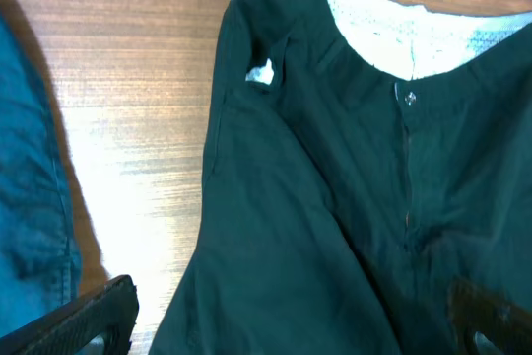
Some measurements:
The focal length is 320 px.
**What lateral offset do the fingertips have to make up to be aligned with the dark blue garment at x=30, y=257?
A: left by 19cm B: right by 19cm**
A

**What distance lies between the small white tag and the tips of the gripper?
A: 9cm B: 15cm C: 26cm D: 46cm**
C

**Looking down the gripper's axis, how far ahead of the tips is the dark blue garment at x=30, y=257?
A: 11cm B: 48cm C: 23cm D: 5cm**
A

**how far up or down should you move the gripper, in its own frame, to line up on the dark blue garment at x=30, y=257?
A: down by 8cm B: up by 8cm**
A

